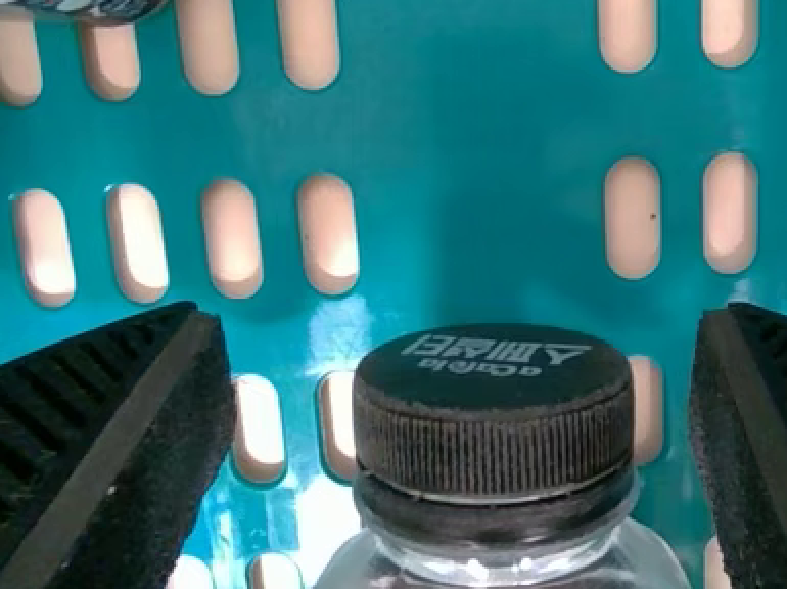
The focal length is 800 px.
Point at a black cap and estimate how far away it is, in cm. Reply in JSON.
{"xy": [495, 428], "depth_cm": 9.5}
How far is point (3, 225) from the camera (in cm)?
14.5
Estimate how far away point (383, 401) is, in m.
0.101
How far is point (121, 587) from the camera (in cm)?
8.5
